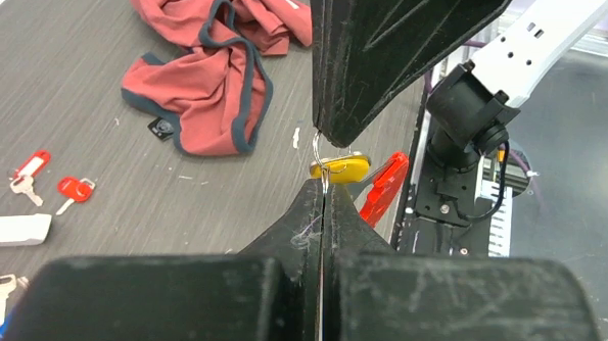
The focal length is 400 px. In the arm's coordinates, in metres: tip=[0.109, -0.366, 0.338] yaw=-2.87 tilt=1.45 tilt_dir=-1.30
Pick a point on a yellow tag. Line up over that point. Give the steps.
Yellow tag: at (348, 169)
Spot straight below the gripper: (319, 325)
Offset right in the image ≈ 0.011 m
Offset up in the image ≈ 0.010 m
Image right, in the arm's axes = (cos(yaw), sin(yaw)) = (cos(-2.87), sin(-2.87)) = (-0.963, -0.268)
Image up, in the arm's axes = (-sin(yaw), cos(yaw)) = (0.268, -0.963)
Move = offset right * image right + offset up * image up = 0.011 * (-0.963, -0.268) + 0.010 * (0.268, -0.963) = (-0.008, -0.013) m
Target = tip + move = (0.109, -0.366) + (-0.008, -0.013) = (0.101, -0.379) m
Length of the move = sqrt((-0.008)^2 + (-0.013)^2) = 0.015 m
Lined up before moving (within 0.02 m)? 0.015 < 0.02, so yes
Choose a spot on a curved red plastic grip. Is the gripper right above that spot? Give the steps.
Curved red plastic grip: at (386, 185)
Spot straight below the gripper: (319, 325)
Offset right in the image ≈ 0.033 m
Offset up in the image ≈ 0.027 m
Image right, in the arm's axes = (cos(yaw), sin(yaw)) = (cos(-2.87), sin(-2.87)) = (-0.963, -0.268)
Image up, in the arm's axes = (-sin(yaw), cos(yaw)) = (0.268, -0.963)
Move = offset right * image right + offset up * image up = 0.033 * (-0.963, -0.268) + 0.027 * (0.268, -0.963) = (-0.025, -0.035) m
Target = tip + move = (0.109, -0.366) + (-0.025, -0.035) = (0.084, -0.401) m
Length of the move = sqrt((-0.025)^2 + (-0.035)^2) = 0.043 m
Lined up (within 0.02 m)? 0.043 >= 0.02, so no
